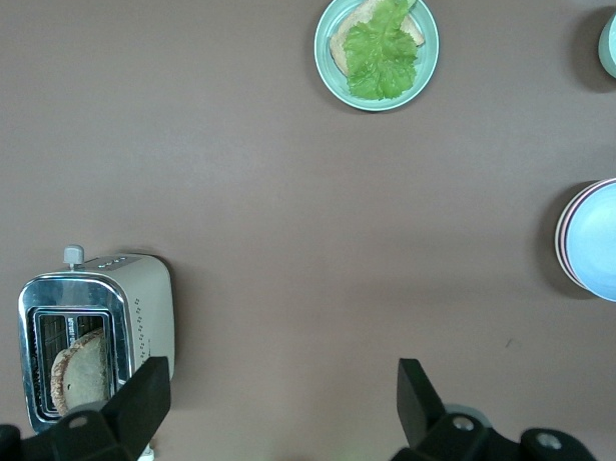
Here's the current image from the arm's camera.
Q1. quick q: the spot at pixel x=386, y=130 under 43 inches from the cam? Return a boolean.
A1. true

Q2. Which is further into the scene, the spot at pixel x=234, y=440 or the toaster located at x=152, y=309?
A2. spot at pixel x=234, y=440

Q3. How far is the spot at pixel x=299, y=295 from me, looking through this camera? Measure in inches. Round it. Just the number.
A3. 27

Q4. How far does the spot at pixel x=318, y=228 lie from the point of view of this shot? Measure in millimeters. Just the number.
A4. 671

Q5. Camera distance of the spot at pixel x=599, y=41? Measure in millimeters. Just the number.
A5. 633

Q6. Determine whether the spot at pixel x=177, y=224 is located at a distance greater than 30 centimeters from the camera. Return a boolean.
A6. true

